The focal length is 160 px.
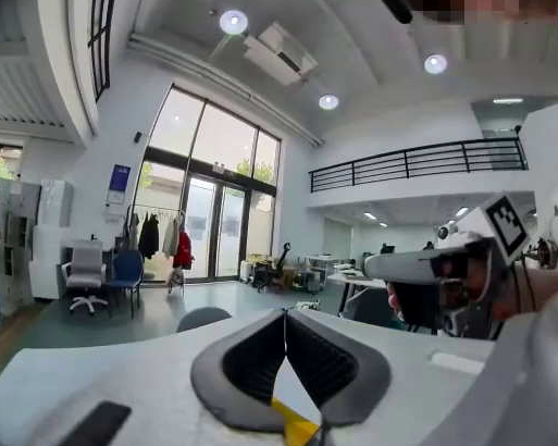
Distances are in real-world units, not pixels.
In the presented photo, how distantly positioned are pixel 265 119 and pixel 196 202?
326.8 centimetres

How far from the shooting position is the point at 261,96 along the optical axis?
395.9cm

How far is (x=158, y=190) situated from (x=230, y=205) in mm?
1740

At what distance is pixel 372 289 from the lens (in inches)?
44.65

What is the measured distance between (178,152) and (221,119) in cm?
161.7

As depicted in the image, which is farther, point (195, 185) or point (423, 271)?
point (195, 185)

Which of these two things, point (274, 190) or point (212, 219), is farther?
point (274, 190)

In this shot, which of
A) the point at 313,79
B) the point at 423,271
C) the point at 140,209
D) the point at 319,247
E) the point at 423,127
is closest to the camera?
the point at 423,271

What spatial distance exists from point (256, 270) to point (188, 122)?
12.874 ft

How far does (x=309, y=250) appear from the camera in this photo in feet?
18.616

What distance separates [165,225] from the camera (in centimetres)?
289.9

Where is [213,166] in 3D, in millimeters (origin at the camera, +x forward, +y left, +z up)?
(3785, 1598, 1380)

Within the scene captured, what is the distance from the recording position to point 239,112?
4.192 meters

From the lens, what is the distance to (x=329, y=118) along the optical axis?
18.346 ft

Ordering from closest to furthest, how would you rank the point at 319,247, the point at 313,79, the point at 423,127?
1. the point at 423,127
2. the point at 313,79
3. the point at 319,247

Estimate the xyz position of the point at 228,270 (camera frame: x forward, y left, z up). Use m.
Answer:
(4.073, 1.307, -1.226)

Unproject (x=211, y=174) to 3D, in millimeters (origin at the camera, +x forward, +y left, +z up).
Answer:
(3763, 1635, 1181)

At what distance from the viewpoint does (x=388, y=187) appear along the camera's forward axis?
3.865m

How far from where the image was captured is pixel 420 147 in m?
3.334

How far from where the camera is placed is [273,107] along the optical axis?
4.294m

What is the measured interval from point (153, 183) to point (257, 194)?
2689 millimetres

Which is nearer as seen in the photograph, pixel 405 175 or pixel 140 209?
pixel 140 209

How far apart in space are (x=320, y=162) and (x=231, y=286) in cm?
505.3
